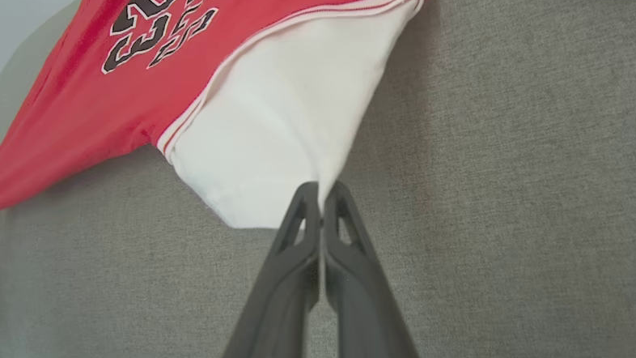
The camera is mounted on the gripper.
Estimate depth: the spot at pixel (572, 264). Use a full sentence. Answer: The scene depth at the spot at pixel (572, 264) is 0.147 m.
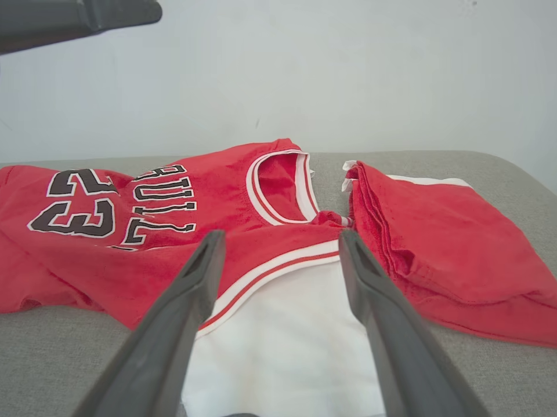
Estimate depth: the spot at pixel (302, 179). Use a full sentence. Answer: The scene depth at the spot at pixel (302, 179) is 0.327 m.
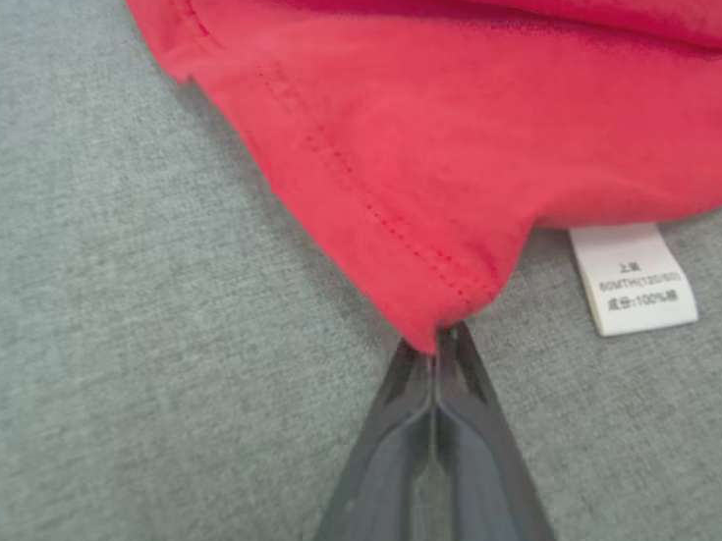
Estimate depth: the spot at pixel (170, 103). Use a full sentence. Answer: The scene depth at the spot at pixel (170, 103) is 0.133 m.
